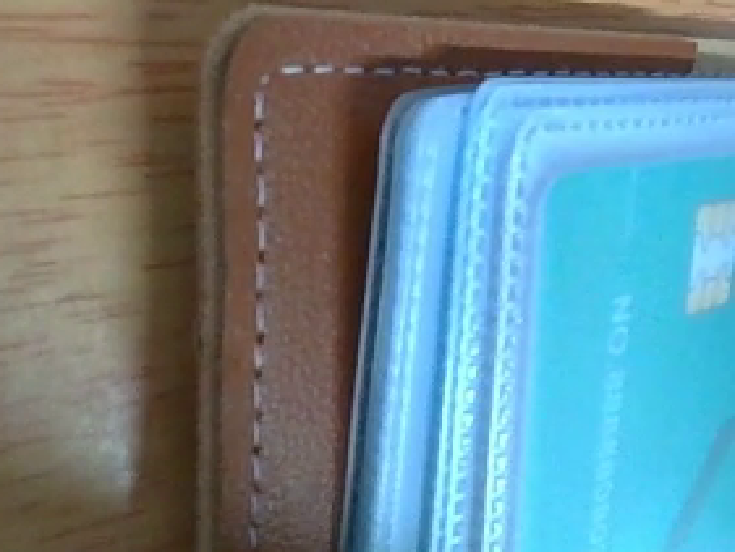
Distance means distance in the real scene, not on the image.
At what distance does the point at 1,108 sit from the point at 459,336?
3.5 centimetres

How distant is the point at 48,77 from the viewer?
2.67 inches

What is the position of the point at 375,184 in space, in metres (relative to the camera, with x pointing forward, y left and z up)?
(0.079, -0.001, 0.007)

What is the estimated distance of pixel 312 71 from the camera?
7.5 centimetres

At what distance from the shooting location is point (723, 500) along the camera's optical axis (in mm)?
109

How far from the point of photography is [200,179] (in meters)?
0.075

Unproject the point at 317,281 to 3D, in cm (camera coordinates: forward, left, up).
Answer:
(7.8, 0.4, -0.1)

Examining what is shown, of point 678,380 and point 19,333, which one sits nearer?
point 19,333

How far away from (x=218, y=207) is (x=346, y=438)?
0.021 metres

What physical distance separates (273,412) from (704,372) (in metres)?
0.047

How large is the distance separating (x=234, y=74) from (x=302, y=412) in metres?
0.025

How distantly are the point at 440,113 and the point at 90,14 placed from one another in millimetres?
24

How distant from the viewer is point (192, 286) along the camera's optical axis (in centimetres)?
7.7

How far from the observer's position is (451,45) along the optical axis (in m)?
0.083

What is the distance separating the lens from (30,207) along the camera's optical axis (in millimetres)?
68

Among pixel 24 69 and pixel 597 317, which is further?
pixel 597 317

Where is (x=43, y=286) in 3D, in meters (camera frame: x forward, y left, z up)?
(0.070, 0.021, -0.001)

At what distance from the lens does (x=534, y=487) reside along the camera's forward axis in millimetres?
86

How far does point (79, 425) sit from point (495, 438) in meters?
0.032

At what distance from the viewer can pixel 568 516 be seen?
0.090 meters
